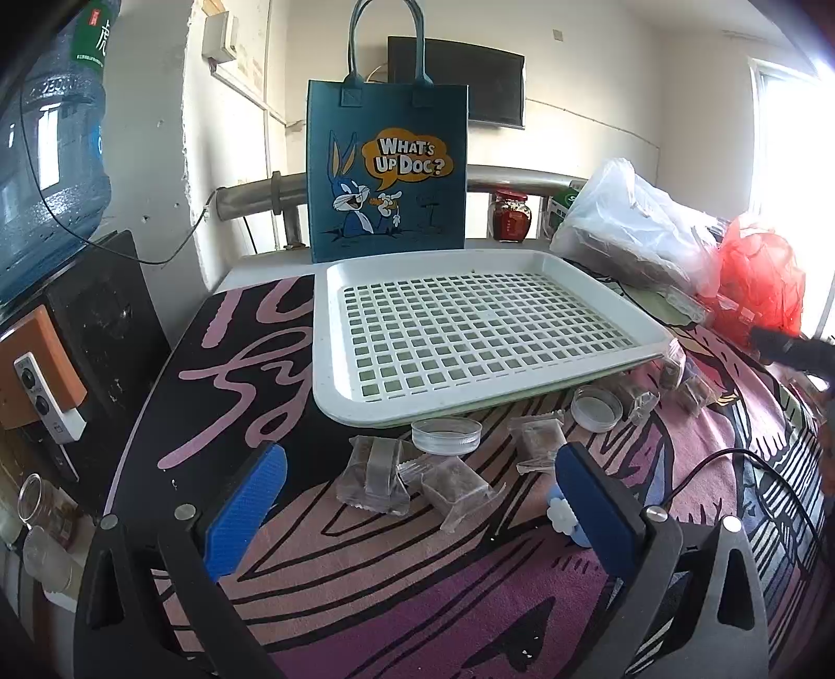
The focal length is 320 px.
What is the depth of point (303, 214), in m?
0.525
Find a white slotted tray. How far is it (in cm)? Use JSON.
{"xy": [416, 336], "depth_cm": 27.4}
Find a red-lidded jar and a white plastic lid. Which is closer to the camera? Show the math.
Red-lidded jar: pixel (509, 215), depth ~ 56.0 cm
White plastic lid: pixel (424, 437), depth ~ 16.6 cm
Depths: 16.6 < 56.0
Closer: white plastic lid
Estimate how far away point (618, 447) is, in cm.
18.4
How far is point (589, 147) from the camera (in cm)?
154.5
